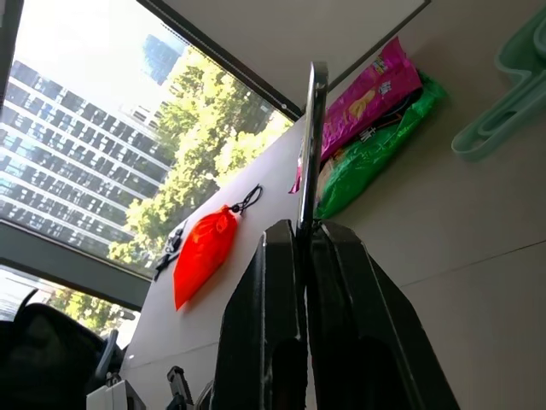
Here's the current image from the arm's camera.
Please identify which of the spot at pixel (x=114, y=359) and the spot at pixel (x=205, y=318) is nearest the camera. spot at pixel (x=205, y=318)
Distance between the spot at pixel (x=369, y=74) and the spot at pixel (x=107, y=395) please
Answer in inches. Leave out the unit. 17.1
Check whether the distance from the camera to the spot at pixel (x=427, y=137) is below 7 inches. Nope.
Estimate the distance between the camera and the spot at pixel (x=328, y=217). Answer in inches. Leave out the unit. 15.8
